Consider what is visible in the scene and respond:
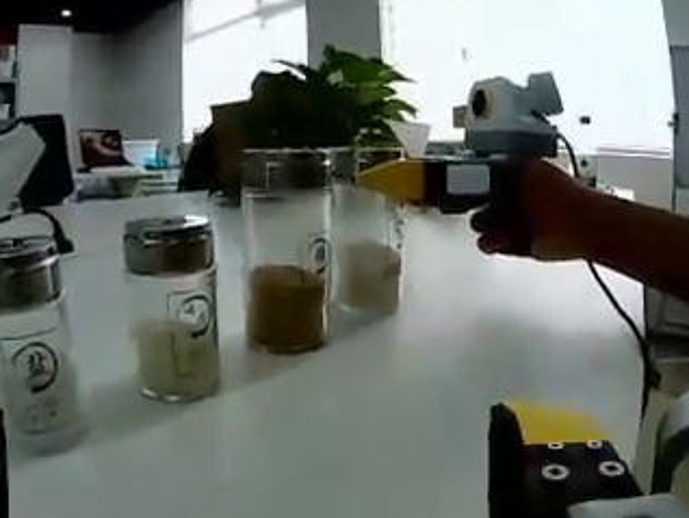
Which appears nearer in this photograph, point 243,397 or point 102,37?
point 243,397

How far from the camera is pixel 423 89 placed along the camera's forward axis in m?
2.546

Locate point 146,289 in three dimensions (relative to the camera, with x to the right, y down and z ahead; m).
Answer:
(-0.090, 0.015, 0.195)

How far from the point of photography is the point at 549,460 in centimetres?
8.7

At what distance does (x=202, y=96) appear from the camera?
3.833m

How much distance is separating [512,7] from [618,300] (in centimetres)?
231.0

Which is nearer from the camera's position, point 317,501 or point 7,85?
point 317,501

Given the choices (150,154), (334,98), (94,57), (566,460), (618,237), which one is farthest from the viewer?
(94,57)

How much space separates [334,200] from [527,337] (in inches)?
6.75

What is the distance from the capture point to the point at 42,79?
12.783ft

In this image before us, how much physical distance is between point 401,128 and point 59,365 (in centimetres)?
102.9

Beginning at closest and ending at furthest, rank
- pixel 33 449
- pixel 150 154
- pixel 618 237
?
pixel 33 449 → pixel 618 237 → pixel 150 154

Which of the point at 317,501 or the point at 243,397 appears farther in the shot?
the point at 243,397

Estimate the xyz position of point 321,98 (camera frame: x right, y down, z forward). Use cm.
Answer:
(-4.2, -34.7, 94.9)

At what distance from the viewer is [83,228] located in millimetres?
686

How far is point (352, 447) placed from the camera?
0.184 m

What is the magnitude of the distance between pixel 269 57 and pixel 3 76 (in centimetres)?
293.2

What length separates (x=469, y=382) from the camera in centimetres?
24.1

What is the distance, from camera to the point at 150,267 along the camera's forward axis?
0.634ft

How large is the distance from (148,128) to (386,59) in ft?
9.784

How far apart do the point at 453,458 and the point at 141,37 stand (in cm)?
529.1

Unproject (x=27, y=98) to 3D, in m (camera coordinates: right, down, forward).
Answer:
(-3.356, -1.699, 3.794)

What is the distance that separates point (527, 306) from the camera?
1.186 feet
